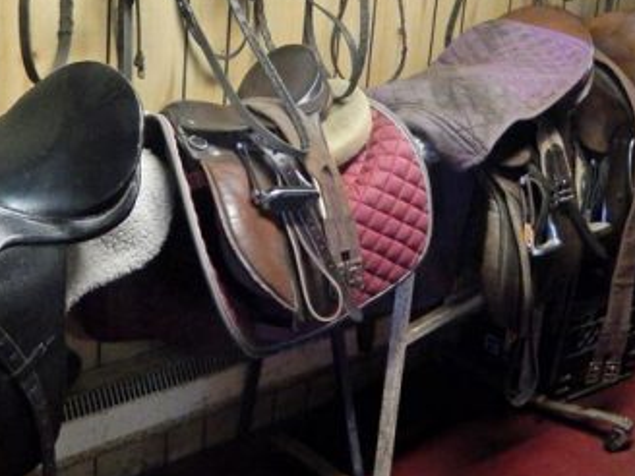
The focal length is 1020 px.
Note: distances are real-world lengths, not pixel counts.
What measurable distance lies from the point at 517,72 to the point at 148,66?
28.0 inches

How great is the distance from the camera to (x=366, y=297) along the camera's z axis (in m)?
1.63

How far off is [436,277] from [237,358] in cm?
43

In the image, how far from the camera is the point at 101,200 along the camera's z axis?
1246mm

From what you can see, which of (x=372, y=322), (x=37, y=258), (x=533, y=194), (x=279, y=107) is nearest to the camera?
(x=37, y=258)

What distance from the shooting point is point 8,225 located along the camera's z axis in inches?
46.5

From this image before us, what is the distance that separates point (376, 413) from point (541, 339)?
1.34ft

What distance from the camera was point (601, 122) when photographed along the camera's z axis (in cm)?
211

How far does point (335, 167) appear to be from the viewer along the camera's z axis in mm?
1599

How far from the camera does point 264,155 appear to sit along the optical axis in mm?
1541

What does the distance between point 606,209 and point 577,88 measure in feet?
0.94

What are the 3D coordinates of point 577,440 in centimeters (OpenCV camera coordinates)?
(58, 45, 238)

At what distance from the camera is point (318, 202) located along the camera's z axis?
60.7 inches

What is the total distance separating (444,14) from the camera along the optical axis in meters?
2.35

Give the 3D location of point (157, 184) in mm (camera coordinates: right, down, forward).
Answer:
(-229, -77, 1453)

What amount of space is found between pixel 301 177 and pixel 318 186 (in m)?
0.03

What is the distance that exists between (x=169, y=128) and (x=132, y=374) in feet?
2.14

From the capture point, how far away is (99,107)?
51.7 inches

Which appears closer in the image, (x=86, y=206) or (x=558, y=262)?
(x=86, y=206)

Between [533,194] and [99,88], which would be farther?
[533,194]

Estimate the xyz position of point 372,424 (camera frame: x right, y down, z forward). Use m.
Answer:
(0.12, 0.42, 2.38)

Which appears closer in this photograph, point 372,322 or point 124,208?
point 124,208

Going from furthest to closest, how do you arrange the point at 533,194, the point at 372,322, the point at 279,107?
1. the point at 372,322
2. the point at 533,194
3. the point at 279,107
